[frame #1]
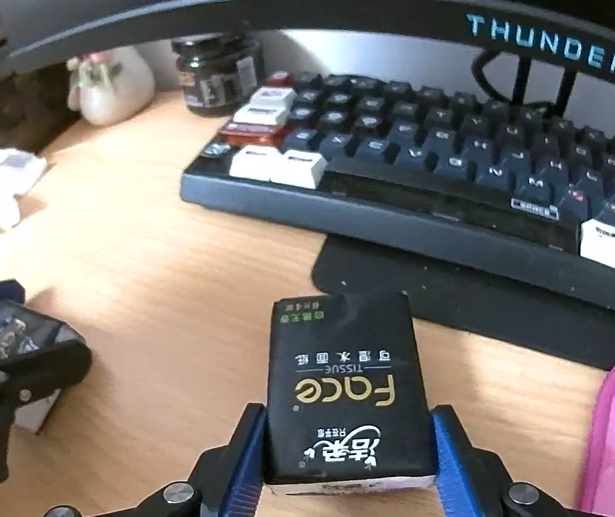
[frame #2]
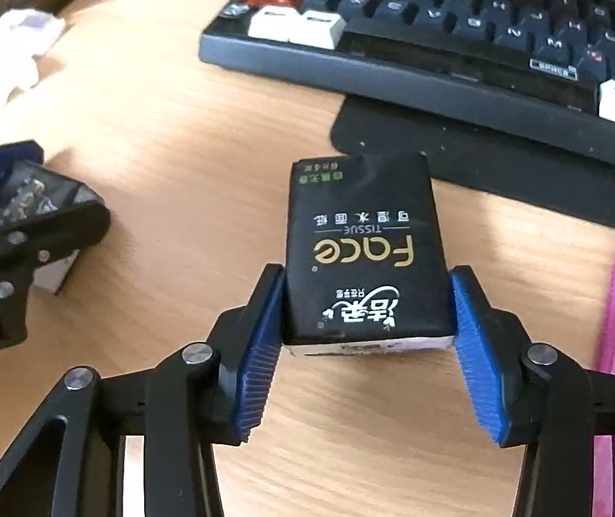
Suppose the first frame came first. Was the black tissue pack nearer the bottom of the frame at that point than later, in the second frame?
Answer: yes
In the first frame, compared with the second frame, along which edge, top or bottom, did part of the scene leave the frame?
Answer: bottom
